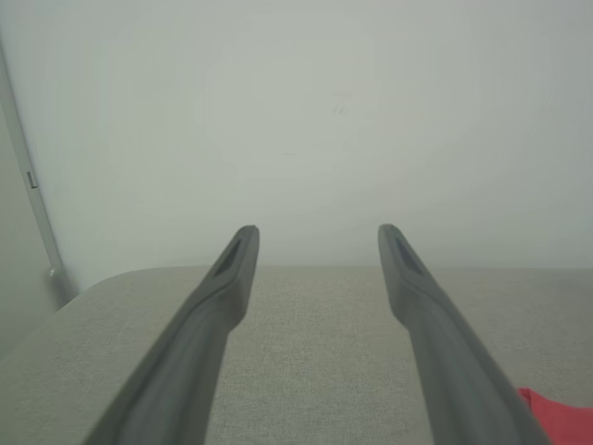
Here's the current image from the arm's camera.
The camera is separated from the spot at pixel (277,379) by 295 millimeters.
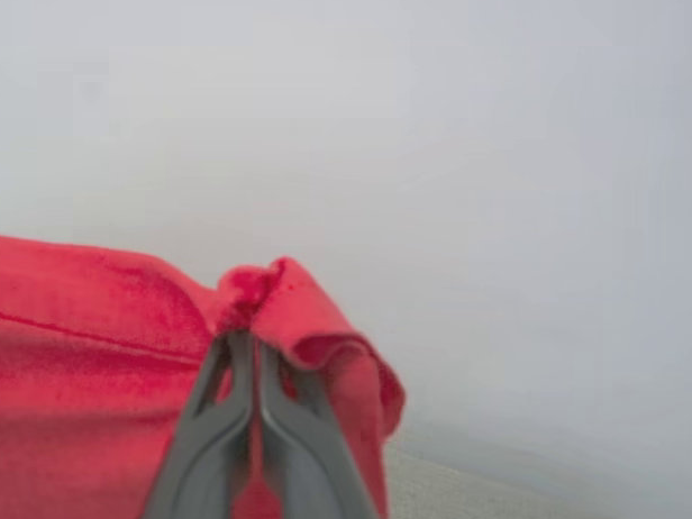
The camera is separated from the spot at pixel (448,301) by 633 millimeters.
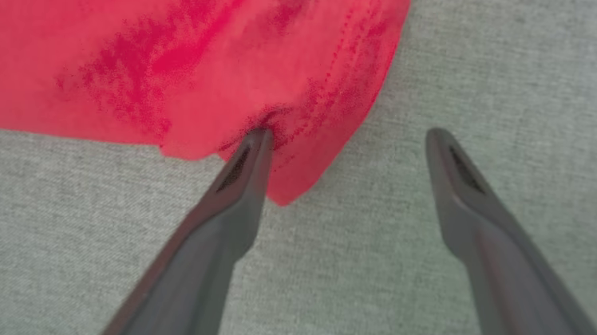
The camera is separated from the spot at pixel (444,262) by 133 millimeters.
